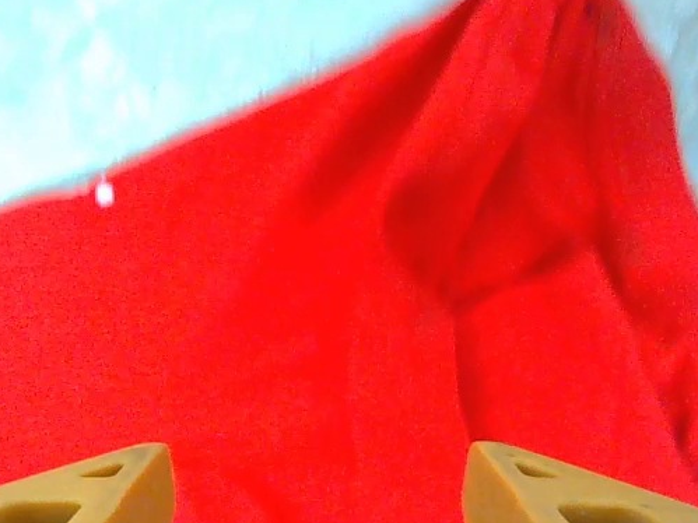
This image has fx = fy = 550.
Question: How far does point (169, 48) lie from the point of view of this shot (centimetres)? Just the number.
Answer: 21.2

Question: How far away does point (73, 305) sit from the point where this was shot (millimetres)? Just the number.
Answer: 209

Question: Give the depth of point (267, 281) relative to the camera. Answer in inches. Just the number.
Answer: 7.8

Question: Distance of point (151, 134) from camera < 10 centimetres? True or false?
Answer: false

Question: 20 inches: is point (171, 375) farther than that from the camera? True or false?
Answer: false

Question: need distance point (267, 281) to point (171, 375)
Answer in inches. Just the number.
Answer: 2.0

